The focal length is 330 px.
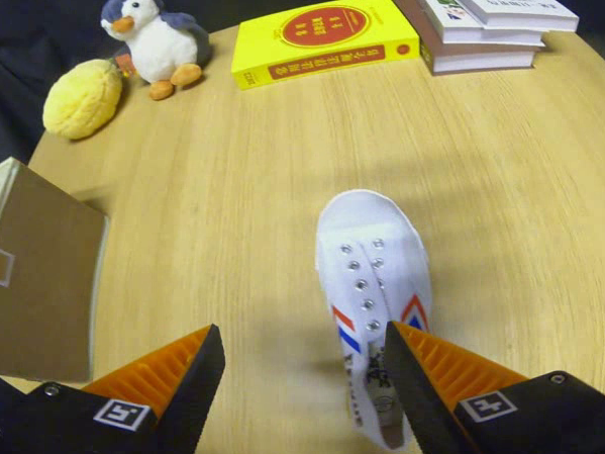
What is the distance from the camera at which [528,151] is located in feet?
0.96

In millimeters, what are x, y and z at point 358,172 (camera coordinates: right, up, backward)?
(58, 64, -337)

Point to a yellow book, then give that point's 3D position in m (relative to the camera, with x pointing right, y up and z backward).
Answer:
(322,38), at (0.029, 0.294, -0.386)

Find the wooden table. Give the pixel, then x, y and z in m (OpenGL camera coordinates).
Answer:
(529, 164), at (0.243, 0.070, -0.288)

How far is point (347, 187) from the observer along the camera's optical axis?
0.33 meters

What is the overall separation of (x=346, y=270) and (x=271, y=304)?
0.314ft

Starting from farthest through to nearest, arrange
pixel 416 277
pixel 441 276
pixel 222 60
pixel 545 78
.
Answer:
pixel 222 60 → pixel 545 78 → pixel 441 276 → pixel 416 277

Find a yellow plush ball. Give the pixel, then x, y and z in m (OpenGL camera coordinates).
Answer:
(83, 98), at (-0.378, 0.242, -0.436)

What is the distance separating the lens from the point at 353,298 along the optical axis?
23.2 centimetres

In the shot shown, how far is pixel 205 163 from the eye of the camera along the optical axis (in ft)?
1.30

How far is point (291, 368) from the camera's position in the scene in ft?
0.89

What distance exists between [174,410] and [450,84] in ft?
1.45

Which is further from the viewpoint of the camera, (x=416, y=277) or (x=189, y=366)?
(x=416, y=277)

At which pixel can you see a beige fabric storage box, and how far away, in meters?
(20, 276), 0.254 meters

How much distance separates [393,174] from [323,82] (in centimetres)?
18.7

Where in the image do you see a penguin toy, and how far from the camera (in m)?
(154, 42), 0.407 m

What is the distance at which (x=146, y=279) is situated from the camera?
0.35m

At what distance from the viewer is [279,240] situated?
12.92 inches

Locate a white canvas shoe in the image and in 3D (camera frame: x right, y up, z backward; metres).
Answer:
(370, 276), at (0.050, -0.042, -0.238)

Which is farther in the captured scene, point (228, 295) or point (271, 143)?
point (271, 143)

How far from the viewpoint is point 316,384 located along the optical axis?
0.26 meters

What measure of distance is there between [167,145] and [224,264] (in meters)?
0.23

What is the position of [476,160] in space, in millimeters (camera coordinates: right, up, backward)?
(183, 76, -307)
